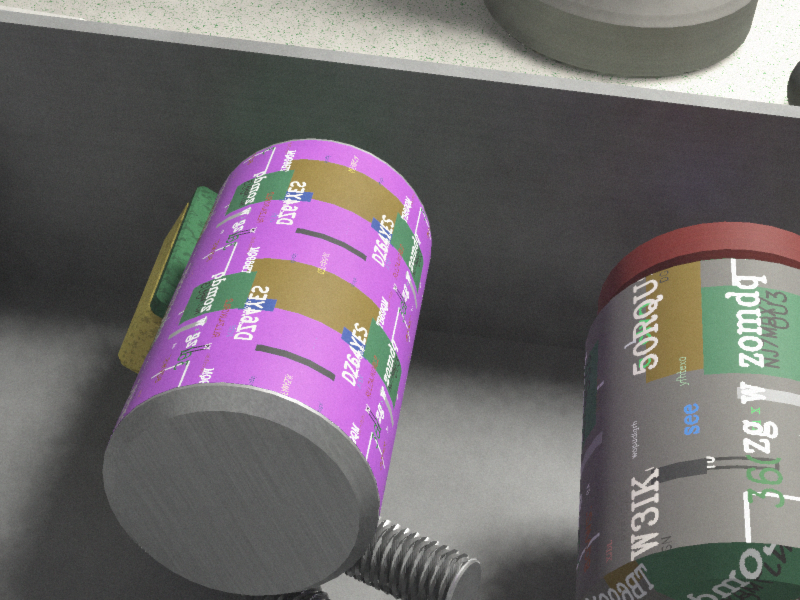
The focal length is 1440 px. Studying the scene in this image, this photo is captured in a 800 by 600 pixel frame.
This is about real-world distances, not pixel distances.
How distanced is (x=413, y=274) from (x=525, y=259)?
0.136 meters

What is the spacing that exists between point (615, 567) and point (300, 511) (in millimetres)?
79

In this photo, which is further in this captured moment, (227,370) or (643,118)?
(643,118)

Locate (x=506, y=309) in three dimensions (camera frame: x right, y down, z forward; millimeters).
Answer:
(40, 4, 542)

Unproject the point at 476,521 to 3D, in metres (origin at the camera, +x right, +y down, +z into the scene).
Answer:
(0.026, 0.075, 0.488)

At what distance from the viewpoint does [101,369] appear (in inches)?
20.79

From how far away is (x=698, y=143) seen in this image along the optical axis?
1.579 feet

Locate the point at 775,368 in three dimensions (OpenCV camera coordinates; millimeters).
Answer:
(96, 18, 370)

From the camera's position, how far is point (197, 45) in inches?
18.81

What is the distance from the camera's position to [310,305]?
34.8cm

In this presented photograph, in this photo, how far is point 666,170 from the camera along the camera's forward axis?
49.0 cm

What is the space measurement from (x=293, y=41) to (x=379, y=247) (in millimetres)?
339

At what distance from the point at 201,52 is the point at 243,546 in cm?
19.9

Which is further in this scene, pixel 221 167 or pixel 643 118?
pixel 221 167

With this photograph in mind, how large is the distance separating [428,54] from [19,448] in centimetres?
30.0

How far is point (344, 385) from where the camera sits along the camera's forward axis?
335 mm

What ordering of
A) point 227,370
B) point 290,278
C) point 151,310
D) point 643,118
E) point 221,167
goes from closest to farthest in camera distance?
1. point 227,370
2. point 290,278
3. point 151,310
4. point 643,118
5. point 221,167

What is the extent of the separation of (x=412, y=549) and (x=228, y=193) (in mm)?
113

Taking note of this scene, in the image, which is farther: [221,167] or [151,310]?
[221,167]

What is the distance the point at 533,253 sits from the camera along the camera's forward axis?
0.522 metres

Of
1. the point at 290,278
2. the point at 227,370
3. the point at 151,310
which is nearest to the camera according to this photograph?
the point at 227,370

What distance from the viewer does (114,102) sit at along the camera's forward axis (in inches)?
19.59

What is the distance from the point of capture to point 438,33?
71.3 cm
